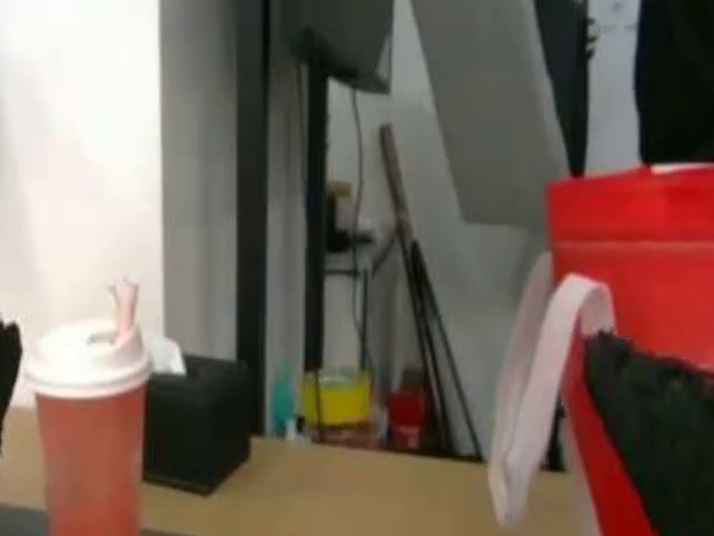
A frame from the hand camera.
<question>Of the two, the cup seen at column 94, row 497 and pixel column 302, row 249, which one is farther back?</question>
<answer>pixel column 302, row 249</answer>
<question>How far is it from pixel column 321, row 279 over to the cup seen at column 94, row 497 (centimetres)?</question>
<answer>119</answer>
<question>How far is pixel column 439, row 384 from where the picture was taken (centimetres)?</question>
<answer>274</answer>
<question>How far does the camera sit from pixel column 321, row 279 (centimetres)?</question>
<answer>162</answer>
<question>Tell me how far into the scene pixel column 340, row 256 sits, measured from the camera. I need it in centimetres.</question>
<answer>212</answer>
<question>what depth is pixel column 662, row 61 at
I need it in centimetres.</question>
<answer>119</answer>
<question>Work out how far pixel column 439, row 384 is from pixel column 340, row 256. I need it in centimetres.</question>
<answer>82</answer>
